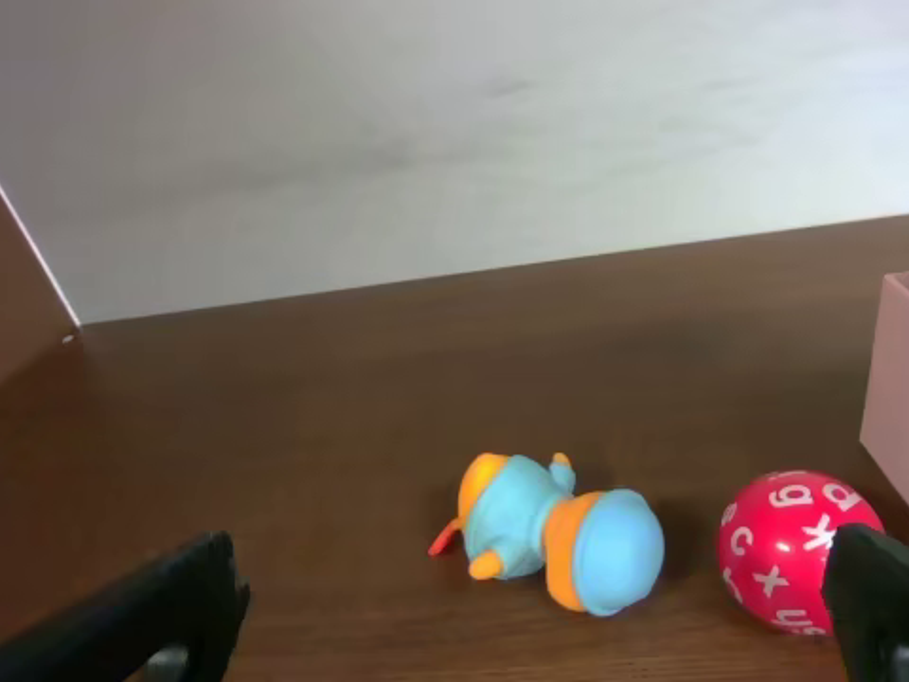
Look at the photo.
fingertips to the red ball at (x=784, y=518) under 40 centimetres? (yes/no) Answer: yes
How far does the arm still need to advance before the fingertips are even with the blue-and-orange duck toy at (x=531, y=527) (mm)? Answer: 144 millimetres
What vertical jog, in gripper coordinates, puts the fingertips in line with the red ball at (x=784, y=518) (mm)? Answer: 93 millimetres down
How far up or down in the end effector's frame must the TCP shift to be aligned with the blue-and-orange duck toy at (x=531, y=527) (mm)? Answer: 127 millimetres down
